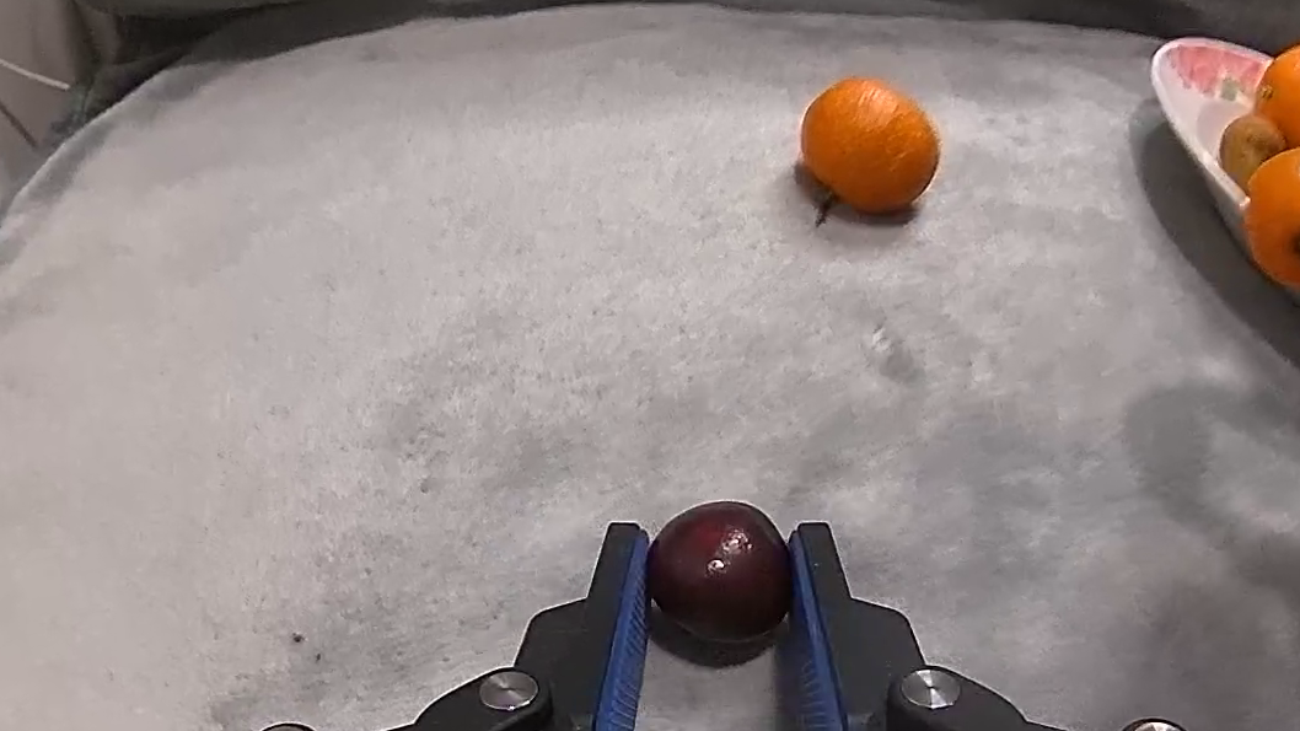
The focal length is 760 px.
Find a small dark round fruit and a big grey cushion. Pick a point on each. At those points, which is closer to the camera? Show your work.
Small dark round fruit: at (716, 575), depth ≈ 11.0 cm
Big grey cushion: at (306, 381), depth ≈ 14.9 cm
Comparison: 11.0 < 14.9
Answer: small dark round fruit
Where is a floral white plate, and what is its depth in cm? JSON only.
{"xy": [1201, 81], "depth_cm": 24.2}
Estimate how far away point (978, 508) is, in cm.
14.3
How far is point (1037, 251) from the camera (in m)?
0.195
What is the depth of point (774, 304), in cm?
17.4
